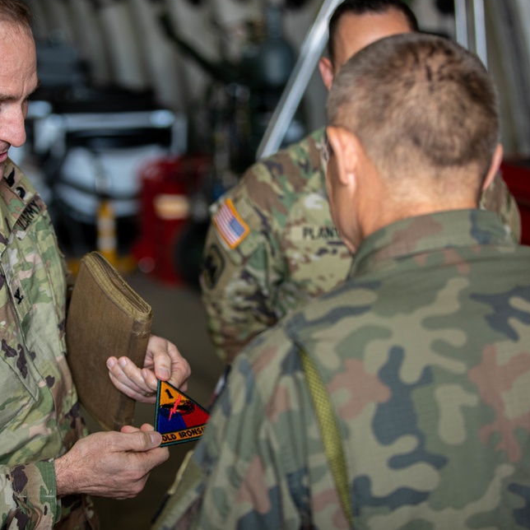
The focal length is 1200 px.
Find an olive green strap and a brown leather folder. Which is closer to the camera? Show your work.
Olive green strap: at (328, 431), depth ~ 120.2 cm
Brown leather folder: at (104, 337), depth ~ 158.2 cm
Depths: 120.2 < 158.2
Closer to the camera: olive green strap
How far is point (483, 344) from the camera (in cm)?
121.3
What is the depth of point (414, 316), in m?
1.214
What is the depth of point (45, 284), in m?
1.640
